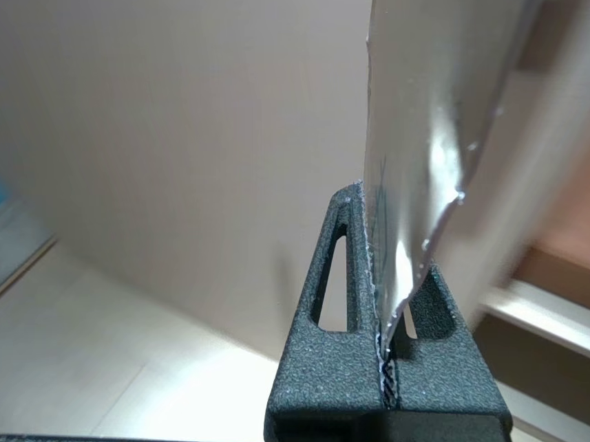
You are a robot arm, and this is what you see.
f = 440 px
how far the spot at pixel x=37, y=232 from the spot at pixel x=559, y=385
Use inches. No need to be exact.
52 in
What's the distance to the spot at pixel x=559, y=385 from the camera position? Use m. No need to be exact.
0.85 m
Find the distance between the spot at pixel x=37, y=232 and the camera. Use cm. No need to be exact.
126 cm
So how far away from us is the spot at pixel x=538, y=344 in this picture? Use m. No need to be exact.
0.90 m
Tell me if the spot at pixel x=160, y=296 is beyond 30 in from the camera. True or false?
True
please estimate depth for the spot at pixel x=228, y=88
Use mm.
364 mm
